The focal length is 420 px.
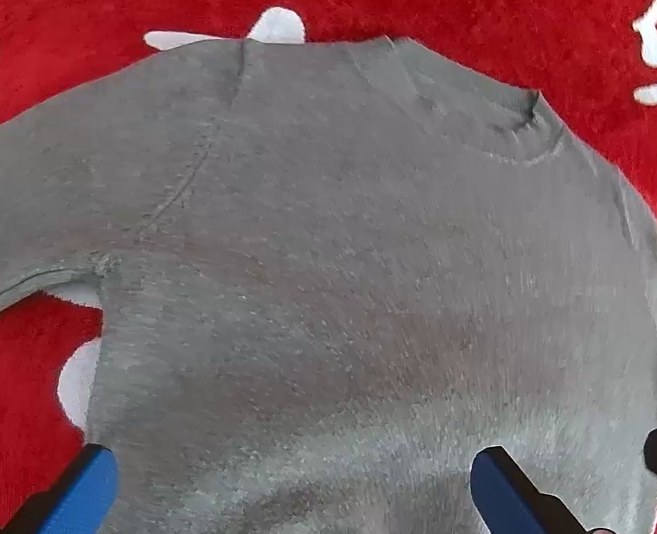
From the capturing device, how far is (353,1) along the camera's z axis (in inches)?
9.37

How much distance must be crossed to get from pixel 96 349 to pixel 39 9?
207 mm

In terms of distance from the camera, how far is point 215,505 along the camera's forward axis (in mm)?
135

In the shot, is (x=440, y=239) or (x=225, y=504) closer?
(x=225, y=504)

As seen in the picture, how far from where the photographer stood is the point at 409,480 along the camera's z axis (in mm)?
162

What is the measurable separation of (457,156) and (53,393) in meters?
0.24

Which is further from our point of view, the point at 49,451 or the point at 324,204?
the point at 324,204

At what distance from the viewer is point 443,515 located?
160 mm

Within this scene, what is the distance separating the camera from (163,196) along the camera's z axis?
0.601 ft

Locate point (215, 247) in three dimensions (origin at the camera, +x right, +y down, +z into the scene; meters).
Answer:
(-0.048, -0.009, 0.177)

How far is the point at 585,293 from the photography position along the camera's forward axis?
22.6 centimetres

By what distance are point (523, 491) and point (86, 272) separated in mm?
176

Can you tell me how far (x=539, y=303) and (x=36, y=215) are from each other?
0.26m

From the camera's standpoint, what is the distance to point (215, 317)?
0.543 feet

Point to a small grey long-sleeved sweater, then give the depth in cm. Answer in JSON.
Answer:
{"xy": [323, 283], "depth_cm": 18.3}

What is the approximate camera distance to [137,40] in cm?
20.6

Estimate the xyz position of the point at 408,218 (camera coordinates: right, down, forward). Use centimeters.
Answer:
(3.9, -2.4, 20.6)
